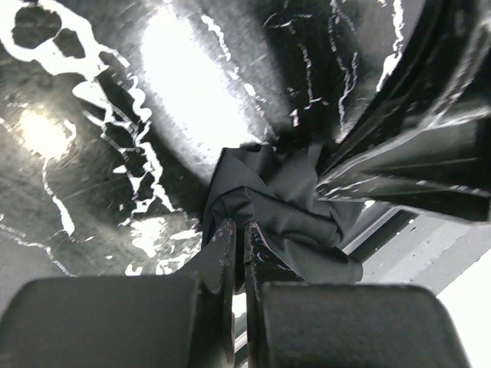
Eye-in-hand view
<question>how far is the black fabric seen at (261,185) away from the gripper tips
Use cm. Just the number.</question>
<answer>2.3</answer>
